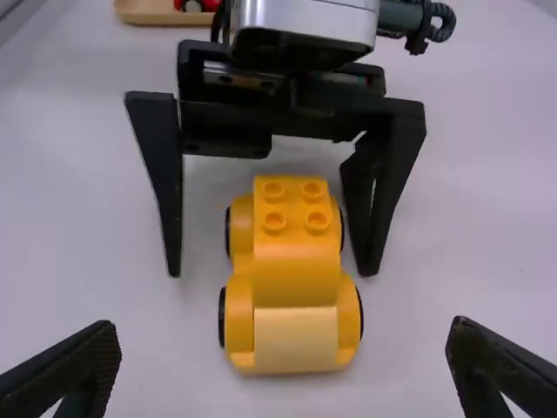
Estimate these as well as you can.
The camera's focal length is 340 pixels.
(1) The smooth yellow block near (294, 339) is how far from the camera?
(A) 12.6 centimeters (B) 6.3 centimeters
Solution: (A)
(2) In the image, to point at the smooth yellow block near (294, 339), up or down for the end effector?
(A) up (B) down
Solution: (B)
(3) what's the side-to-side gap from the fingers to the smooth yellow block near (294, 339)
Measure in centimetres.
Solution: right 0.5 centimeters
